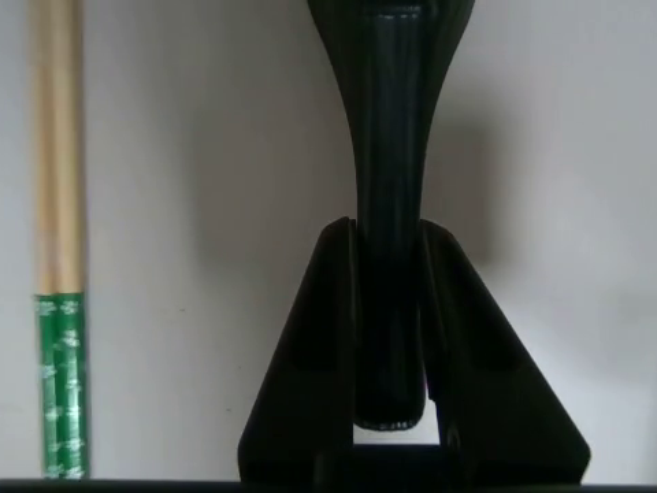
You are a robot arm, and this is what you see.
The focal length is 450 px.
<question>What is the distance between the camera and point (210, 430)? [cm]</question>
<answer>16.6 centimeters</answer>
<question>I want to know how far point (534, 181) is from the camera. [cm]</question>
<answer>14.9 centimeters</answer>
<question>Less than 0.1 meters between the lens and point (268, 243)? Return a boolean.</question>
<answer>False</answer>
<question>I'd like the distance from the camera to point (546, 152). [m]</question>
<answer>0.148 meters</answer>
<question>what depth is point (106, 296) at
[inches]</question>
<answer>6.1 inches</answer>
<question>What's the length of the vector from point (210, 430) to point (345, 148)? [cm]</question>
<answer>11.3 centimeters</answer>
